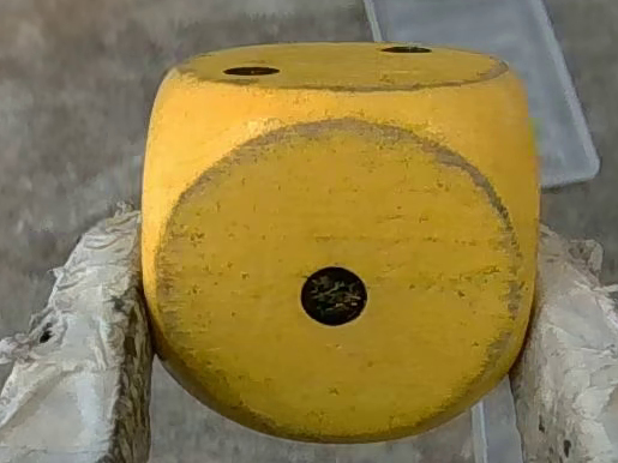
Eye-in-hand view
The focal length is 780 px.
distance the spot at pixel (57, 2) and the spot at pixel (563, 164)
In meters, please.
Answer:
0.588 m.
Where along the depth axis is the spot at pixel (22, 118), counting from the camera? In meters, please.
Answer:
0.823 m.
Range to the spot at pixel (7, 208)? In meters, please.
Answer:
0.777 m.
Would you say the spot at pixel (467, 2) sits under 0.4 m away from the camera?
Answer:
No.
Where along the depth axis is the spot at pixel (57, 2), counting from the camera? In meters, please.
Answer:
0.888 m.
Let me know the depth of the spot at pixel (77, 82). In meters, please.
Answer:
0.841 m.
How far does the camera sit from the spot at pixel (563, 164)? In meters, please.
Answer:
0.789 m.
